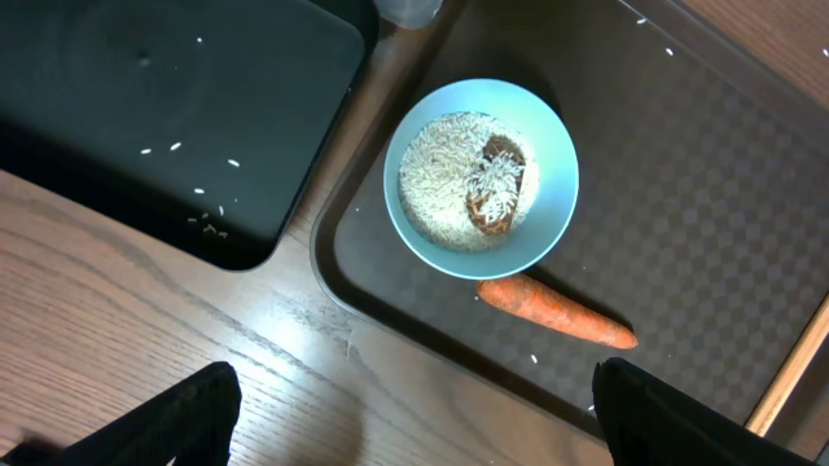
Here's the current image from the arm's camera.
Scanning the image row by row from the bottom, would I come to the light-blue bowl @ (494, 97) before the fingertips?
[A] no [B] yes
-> [A]
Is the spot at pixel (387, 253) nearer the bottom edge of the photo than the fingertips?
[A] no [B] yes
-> [A]
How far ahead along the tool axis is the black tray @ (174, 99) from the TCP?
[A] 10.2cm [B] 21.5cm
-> [B]
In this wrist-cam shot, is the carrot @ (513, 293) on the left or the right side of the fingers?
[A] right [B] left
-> [A]
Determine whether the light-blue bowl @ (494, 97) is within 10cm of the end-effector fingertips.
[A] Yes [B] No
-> [B]
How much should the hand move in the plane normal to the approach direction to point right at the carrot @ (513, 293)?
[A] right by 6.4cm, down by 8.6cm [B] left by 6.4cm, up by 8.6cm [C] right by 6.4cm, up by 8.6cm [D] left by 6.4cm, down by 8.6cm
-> [A]
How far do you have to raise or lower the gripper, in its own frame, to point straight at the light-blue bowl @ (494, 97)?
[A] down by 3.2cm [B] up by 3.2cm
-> [B]
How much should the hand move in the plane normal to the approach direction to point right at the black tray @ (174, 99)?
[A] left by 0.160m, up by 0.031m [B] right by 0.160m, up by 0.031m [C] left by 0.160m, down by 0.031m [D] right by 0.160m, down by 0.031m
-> [A]
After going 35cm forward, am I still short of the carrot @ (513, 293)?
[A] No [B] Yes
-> [A]
